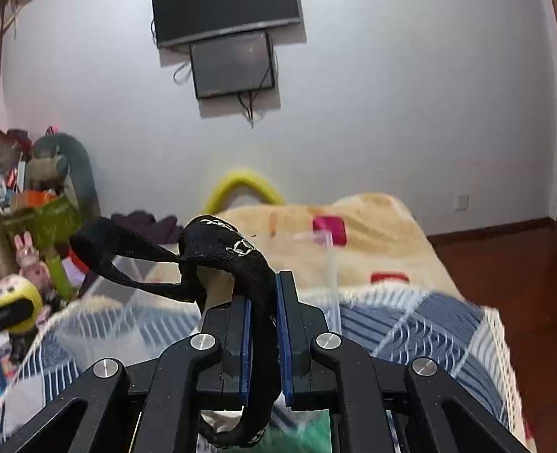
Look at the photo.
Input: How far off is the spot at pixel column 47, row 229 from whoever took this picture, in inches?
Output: ~49.6 in
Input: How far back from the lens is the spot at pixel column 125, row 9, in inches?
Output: ~48.1 in
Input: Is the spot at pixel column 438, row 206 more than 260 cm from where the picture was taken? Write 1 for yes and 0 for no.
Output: 0
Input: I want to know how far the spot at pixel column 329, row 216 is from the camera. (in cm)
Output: ~81.6 cm
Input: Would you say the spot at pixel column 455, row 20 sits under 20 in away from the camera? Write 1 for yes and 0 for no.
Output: 0
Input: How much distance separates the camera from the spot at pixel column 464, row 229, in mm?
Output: ~1671 mm
